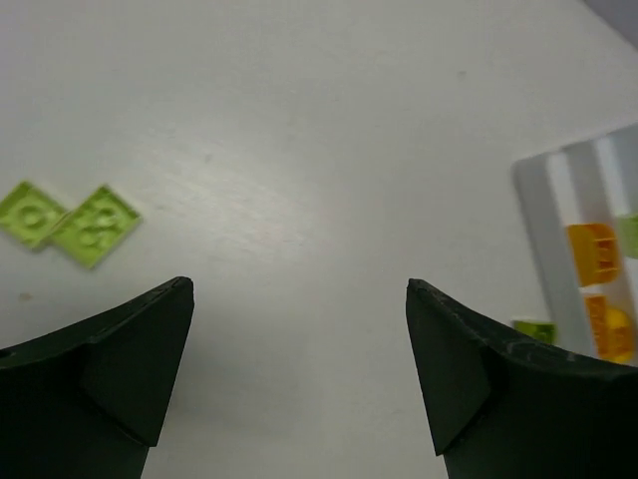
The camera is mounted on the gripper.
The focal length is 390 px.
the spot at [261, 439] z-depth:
301 millimetres
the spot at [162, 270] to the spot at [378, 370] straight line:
196 millimetres
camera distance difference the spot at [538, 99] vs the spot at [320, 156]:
88 millimetres
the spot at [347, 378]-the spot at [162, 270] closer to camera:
The spot at [162, 270]
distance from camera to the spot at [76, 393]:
79 millimetres
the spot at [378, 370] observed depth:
338 millimetres
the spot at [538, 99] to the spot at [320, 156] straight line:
265 millimetres
